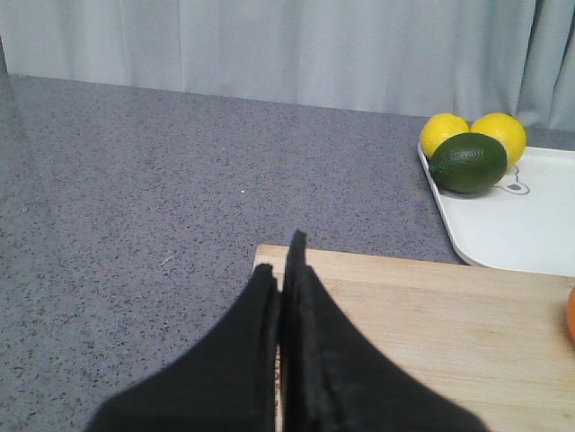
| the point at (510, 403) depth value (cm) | 27.1 |
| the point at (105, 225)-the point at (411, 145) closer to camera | point at (105, 225) |
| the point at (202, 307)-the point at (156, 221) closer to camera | point at (202, 307) |
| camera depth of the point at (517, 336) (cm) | 31.6 |
